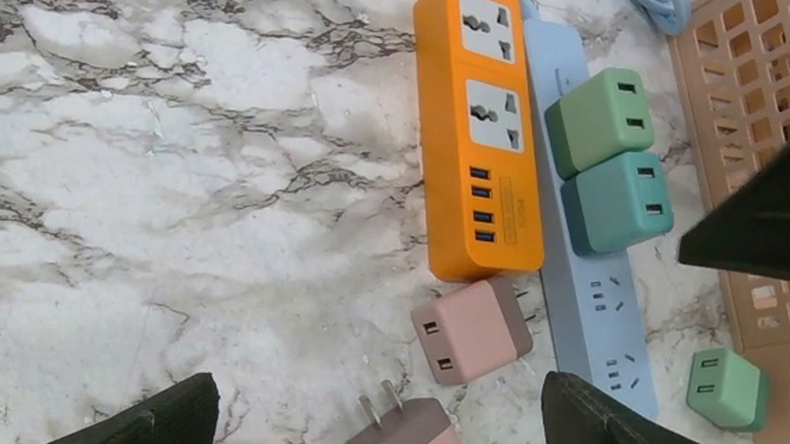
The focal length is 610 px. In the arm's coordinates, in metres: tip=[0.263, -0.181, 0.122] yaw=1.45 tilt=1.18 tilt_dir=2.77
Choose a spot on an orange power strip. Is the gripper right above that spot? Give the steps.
Orange power strip: at (479, 143)
Spot straight below the gripper: (245, 412)
Error right in the image ≈ 0.096 m
Error up in the image ≈ 0.130 m
Image right, in the arm's axes = (cos(yaw), sin(yaw)) = (cos(1.45), sin(1.45)) = (0.121, 0.993)
Image up, in the arm's axes = (-sin(yaw), cos(yaw)) = (-0.993, 0.121)
Move = error right × image right + error up × image up = 0.096 × (0.121, 0.993) + 0.130 × (-0.993, 0.121) = (-0.117, 0.111) m
Target = tip + move = (0.263, -0.181) + (-0.117, 0.111) = (0.146, -0.070) m
Length of the move = √((-0.117)² + 0.111²) = 0.161 m
Lined up (within 0.02 m)? 0.161 ≥ 0.02, so no
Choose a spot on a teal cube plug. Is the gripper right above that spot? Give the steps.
Teal cube plug: at (730, 383)
Spot straight below the gripper: (245, 412)
Error right in the image ≈ 0.293 m
Error up in the image ≈ 0.025 m
Image right, in the arm's axes = (cos(yaw), sin(yaw)) = (cos(1.45), sin(1.45)) = (0.121, 0.993)
Image up, in the arm's axes = (-sin(yaw), cos(yaw)) = (-0.993, 0.121)
Move = error right × image right + error up × image up = 0.293 × (0.121, 0.993) + 0.025 × (-0.993, 0.121) = (0.011, 0.294) m
Target = tip + move = (0.263, -0.181) + (0.011, 0.294) = (0.274, 0.113) m
Length of the move = √(0.011² + 0.294²) = 0.294 m
Lined up (within 0.02 m)? 0.294 ≥ 0.02, so no
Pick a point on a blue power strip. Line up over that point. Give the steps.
Blue power strip: at (598, 331)
Spot straight below the gripper: (245, 412)
Error right in the image ≈ 0.176 m
Error up in the image ≈ 0.046 m
Image right, in the arm's axes = (cos(yaw), sin(yaw)) = (cos(1.45), sin(1.45)) = (0.121, 0.993)
Image up, in the arm's axes = (-sin(yaw), cos(yaw)) = (-0.993, 0.121)
Move = error right × image right + error up × image up = 0.176 × (0.121, 0.993) + 0.046 × (-0.993, 0.121) = (-0.024, 0.180) m
Target = tip + move = (0.263, -0.181) + (-0.024, 0.180) = (0.239, -0.001) m
Length of the move = √((-0.024)² + 0.180²) = 0.182 m
Lined up already (within 0.02 m)? 0.182 ≥ 0.02, so no
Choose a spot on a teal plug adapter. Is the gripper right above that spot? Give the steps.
Teal plug adapter: at (619, 212)
Spot straight below the gripper: (245, 412)
Error right in the image ≈ 0.159 m
Error up in the image ≈ 0.097 m
Image right, in the arm's axes = (cos(yaw), sin(yaw)) = (cos(1.45), sin(1.45)) = (0.121, 0.993)
Image up, in the arm's axes = (-sin(yaw), cos(yaw)) = (-0.993, 0.121)
Move = error right × image right + error up × image up = 0.159 × (0.121, 0.993) + 0.097 × (-0.993, 0.121) = (-0.077, 0.170) m
Target = tip + move = (0.263, -0.181) + (-0.077, 0.170) = (0.186, -0.011) m
Length of the move = √((-0.077)² + 0.170²) = 0.187 m
Lined up (within 0.02 m)? 0.187 ≥ 0.02, so no
